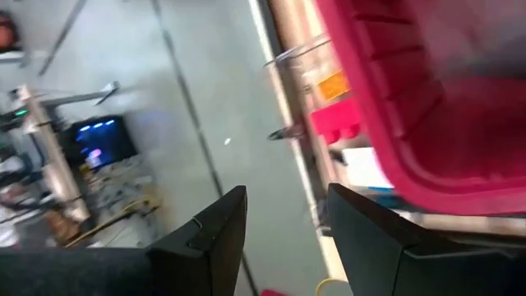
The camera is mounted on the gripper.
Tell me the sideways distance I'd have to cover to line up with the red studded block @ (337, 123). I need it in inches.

right: 3.9

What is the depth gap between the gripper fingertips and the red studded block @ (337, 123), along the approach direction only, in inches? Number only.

11.7

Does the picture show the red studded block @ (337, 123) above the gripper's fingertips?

yes

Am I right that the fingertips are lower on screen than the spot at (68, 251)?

no

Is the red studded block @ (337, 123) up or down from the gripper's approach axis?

down

